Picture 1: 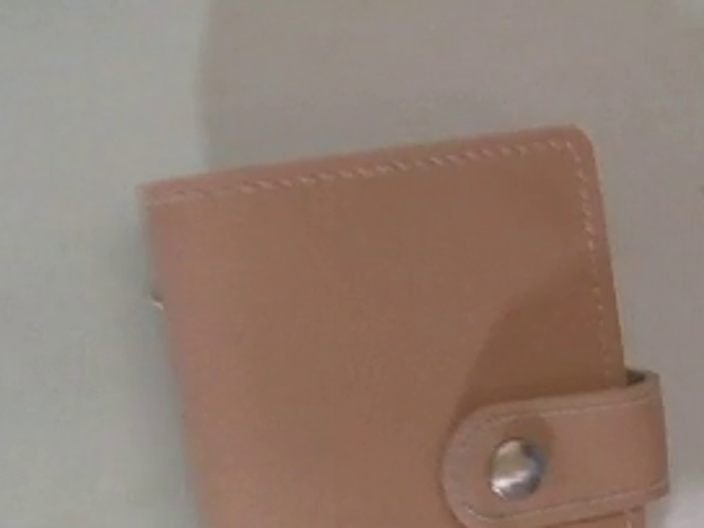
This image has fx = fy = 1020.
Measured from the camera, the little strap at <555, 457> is 0.161 m away.
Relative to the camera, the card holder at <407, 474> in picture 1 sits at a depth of 0.160 m.
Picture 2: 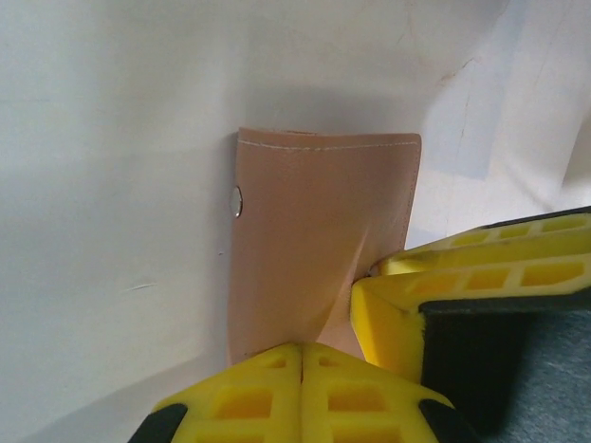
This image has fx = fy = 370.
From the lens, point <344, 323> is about 0.115 m away.
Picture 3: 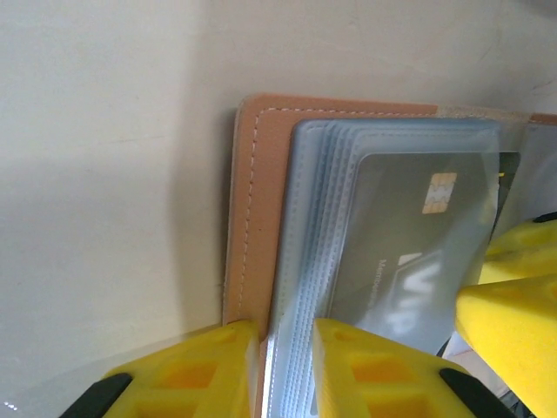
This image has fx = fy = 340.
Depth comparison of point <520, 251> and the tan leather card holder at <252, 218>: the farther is point <520, 251>.
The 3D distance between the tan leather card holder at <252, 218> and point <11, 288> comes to 0.047 m.
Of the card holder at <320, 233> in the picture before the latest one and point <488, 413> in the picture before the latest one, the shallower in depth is point <488, 413> in the picture before the latest one.
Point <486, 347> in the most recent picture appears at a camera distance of 0.102 m.
